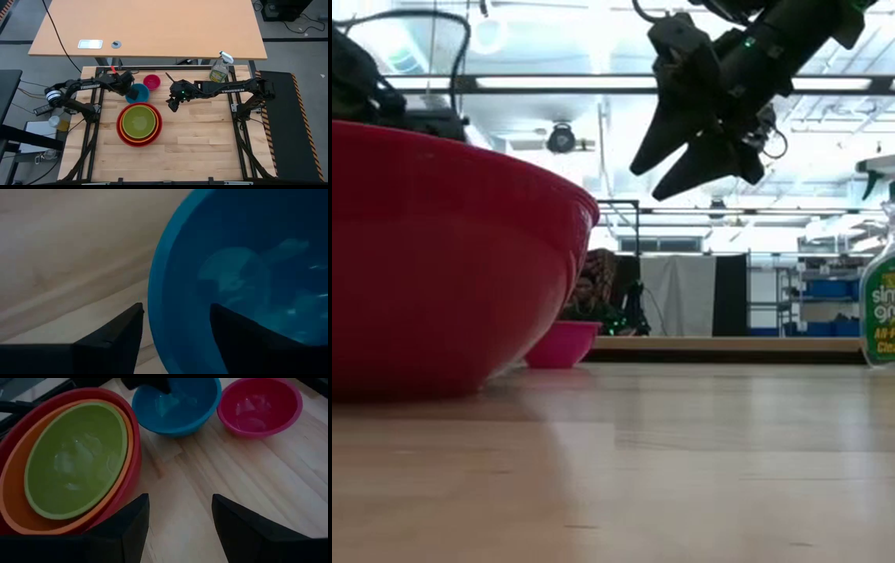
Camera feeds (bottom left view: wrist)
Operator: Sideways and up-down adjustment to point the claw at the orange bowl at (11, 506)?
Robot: left: 0.228 m, down: 0.072 m
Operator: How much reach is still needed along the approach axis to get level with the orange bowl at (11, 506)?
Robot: 0.104 m
